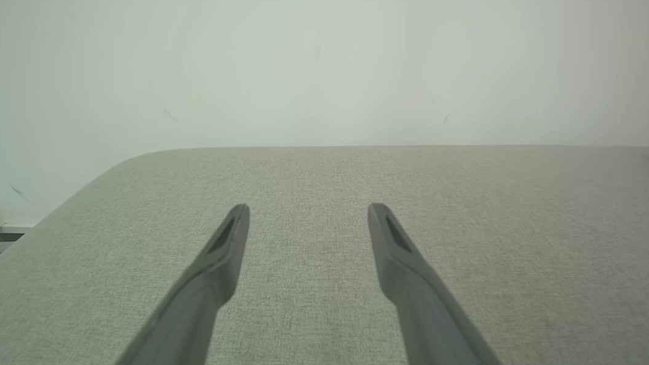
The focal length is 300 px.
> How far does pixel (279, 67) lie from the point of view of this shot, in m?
0.598 m
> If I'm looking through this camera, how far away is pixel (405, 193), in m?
0.335 m
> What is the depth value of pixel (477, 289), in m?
0.223 m
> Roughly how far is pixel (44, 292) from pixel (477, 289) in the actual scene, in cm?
35.1 cm
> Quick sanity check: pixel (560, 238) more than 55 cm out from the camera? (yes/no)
no
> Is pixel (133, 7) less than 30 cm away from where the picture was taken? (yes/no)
no
